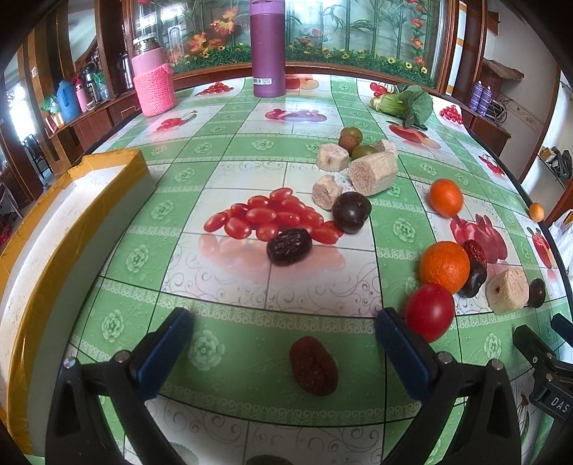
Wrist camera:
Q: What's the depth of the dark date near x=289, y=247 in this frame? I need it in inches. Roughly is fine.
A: Roughly 5 inches.
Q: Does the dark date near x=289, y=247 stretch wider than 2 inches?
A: No.
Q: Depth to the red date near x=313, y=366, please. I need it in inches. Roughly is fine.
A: Maybe 3 inches.
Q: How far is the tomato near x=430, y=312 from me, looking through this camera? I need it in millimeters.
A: It's roughly 88 millimeters from the lens.
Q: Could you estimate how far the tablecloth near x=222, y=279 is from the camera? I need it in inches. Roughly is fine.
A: Close to 5 inches.
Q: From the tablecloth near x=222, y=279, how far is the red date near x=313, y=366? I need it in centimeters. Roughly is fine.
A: Roughly 7 centimeters.
